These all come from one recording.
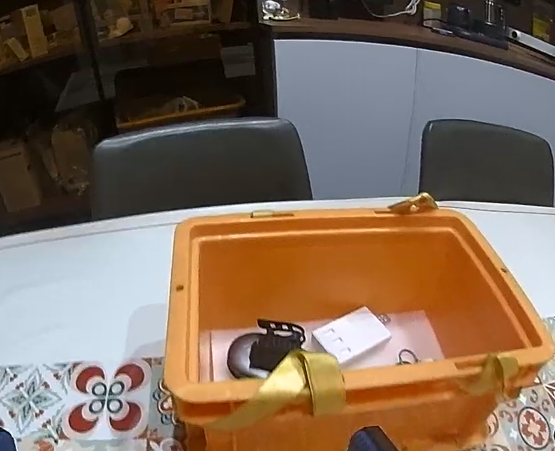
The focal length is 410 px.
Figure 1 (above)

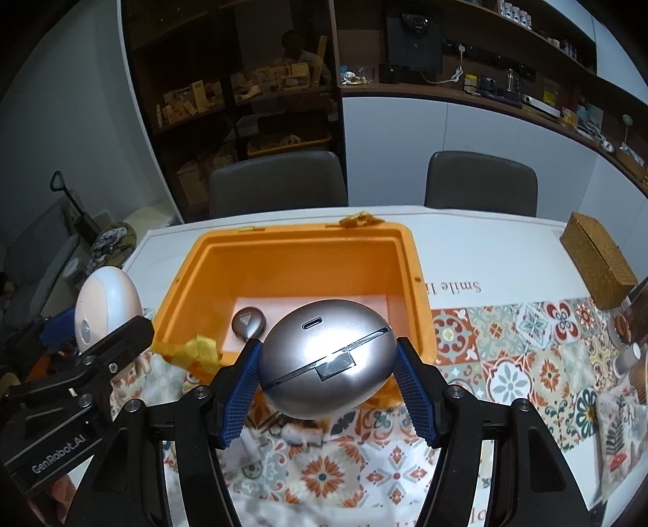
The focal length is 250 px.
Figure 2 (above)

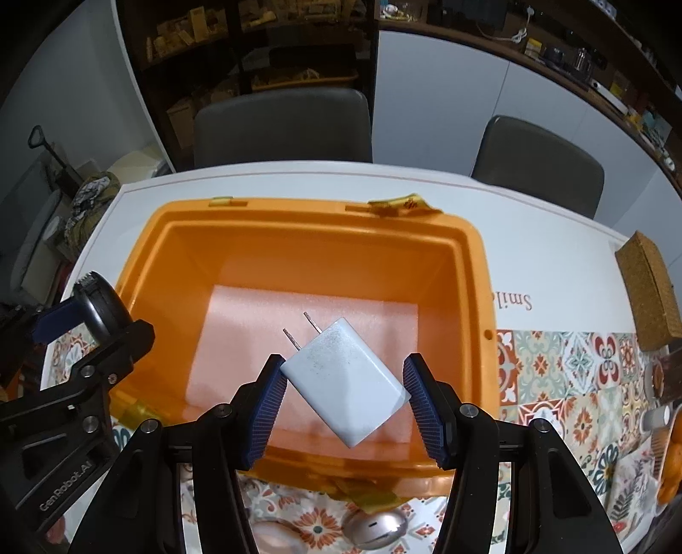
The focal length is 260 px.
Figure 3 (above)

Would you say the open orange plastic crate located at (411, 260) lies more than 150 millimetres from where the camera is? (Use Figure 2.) Yes.
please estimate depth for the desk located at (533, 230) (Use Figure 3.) I'd say 380 millimetres.
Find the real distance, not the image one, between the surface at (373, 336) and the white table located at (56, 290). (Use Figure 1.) The distance is about 413 millimetres.
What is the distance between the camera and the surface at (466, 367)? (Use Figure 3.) Looks like 151 millimetres.
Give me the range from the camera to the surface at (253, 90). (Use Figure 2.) I'd estimate 774 millimetres.
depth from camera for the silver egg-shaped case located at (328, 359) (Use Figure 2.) About 95 millimetres.
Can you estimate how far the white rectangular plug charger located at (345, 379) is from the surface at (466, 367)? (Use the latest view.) Around 94 millimetres.
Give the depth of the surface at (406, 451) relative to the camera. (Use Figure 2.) 247 millimetres or so.
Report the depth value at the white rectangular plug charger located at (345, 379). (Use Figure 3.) Roughly 100 millimetres from the viewpoint.
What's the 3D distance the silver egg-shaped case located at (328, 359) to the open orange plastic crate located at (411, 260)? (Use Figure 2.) Estimated: 196 millimetres.
